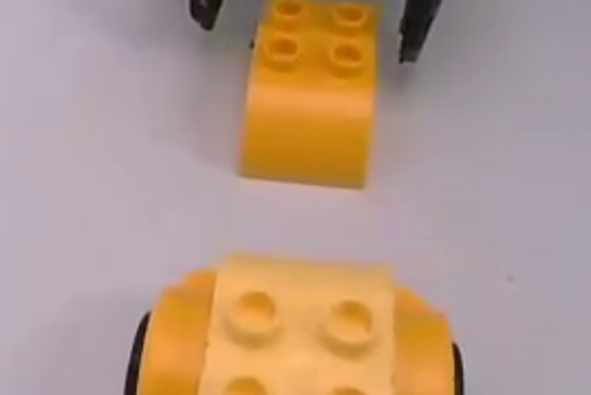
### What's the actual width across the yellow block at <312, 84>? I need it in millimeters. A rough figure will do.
30 millimetres.

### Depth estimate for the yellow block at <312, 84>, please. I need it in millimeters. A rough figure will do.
213 millimetres.

